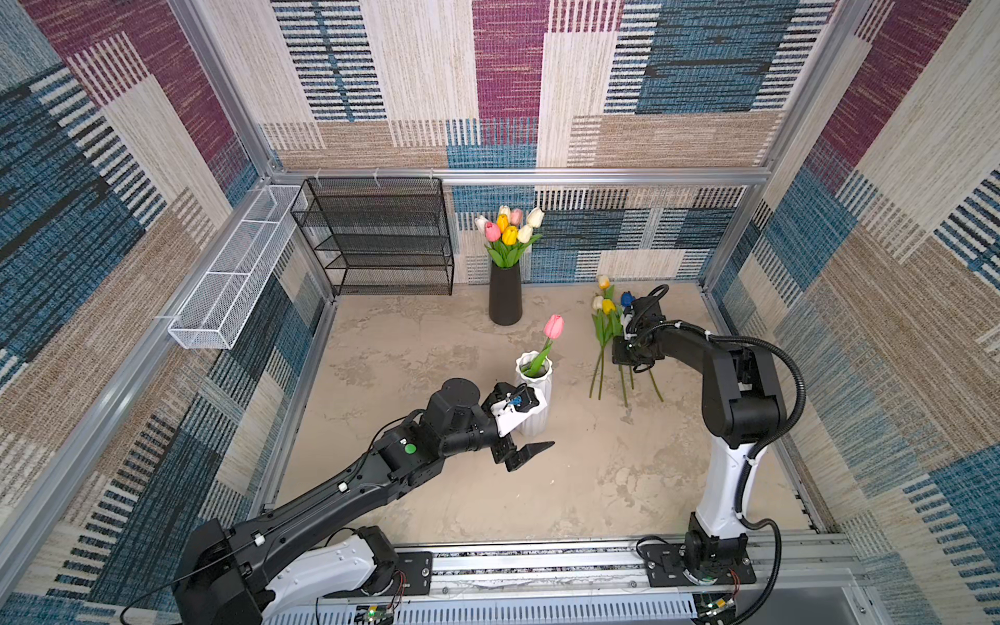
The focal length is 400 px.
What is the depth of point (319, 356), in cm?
109.2
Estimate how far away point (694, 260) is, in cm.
123.6
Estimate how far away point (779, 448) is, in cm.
95.8
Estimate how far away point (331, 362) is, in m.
1.067
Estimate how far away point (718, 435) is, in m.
0.579
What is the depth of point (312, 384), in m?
1.023
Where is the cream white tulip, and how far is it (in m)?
(536, 215), 0.928 m
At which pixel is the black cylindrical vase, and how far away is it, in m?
(505, 300), 1.124 m
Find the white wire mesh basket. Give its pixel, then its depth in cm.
(273, 219), 91.3 cm
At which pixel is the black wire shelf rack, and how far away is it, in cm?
(373, 236), 113.1 cm
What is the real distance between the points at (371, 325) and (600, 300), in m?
0.674
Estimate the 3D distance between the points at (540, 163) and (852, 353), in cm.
77.0
